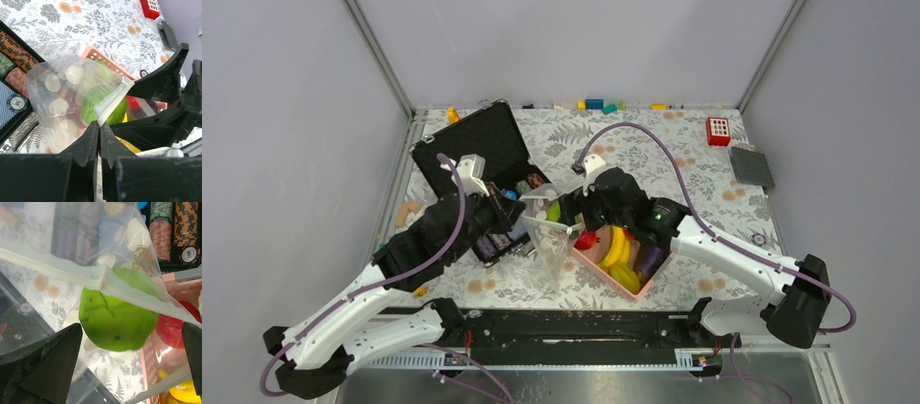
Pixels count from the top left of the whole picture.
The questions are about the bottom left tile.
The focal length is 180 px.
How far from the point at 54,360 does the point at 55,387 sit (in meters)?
0.015

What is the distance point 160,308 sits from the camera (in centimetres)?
12.2

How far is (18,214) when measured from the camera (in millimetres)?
487

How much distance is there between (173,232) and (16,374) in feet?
1.043

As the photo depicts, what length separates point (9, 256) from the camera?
9.7 centimetres

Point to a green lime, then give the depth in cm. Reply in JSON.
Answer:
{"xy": [119, 313], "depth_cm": 12.7}

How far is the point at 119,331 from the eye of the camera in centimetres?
13.0

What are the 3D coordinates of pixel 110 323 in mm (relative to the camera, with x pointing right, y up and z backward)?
(7, -14, -129)

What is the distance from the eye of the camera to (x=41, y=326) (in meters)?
0.430

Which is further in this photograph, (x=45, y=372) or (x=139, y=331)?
(x=139, y=331)

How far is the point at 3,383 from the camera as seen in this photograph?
67mm

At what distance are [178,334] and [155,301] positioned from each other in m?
0.157

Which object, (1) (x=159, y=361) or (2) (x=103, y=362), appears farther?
(2) (x=103, y=362)

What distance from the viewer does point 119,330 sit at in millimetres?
130

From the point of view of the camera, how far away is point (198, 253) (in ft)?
0.927

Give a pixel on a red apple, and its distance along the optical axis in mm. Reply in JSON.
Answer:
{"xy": [172, 327], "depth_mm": 258}

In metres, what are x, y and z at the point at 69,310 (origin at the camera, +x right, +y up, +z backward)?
(-0.066, -0.016, -0.407)

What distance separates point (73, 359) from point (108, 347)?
0.027 m

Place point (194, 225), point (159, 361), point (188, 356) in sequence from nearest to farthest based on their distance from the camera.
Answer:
1. point (188, 356)
2. point (194, 225)
3. point (159, 361)
